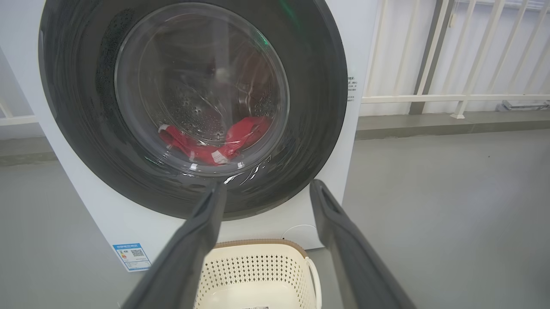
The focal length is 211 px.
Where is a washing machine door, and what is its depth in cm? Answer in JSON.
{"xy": [316, 86], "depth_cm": 37.2}
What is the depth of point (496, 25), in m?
1.093
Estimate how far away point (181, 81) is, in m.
0.388
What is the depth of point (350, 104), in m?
0.401
